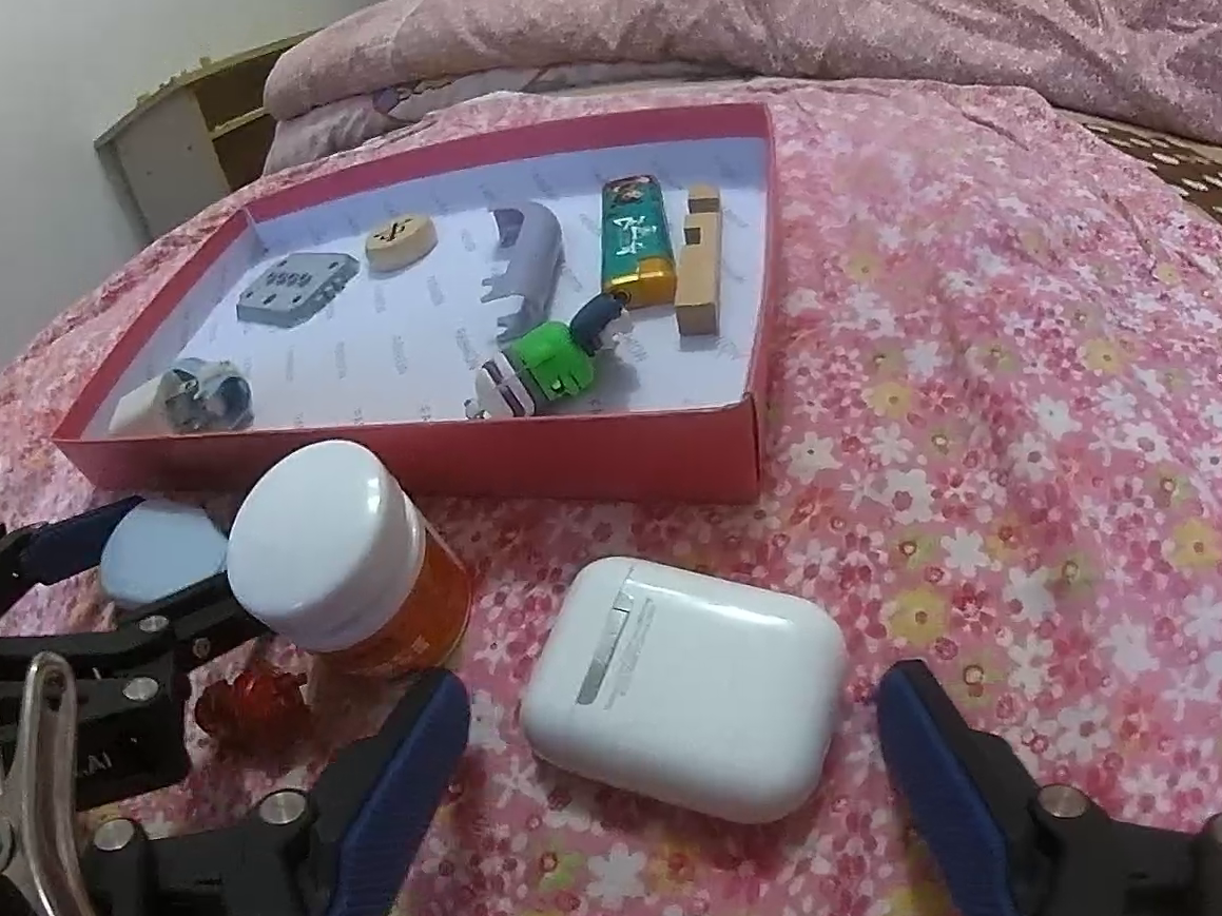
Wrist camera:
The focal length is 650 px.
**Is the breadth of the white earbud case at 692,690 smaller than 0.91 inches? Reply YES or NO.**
NO.

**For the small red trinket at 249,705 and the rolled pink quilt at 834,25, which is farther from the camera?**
The rolled pink quilt.

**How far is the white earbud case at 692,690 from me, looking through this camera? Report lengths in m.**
0.106 metres.

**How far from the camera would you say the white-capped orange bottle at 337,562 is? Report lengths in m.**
0.105 metres.

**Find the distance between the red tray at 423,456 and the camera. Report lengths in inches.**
5.7 inches.

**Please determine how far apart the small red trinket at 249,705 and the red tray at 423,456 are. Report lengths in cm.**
7.3 centimetres.

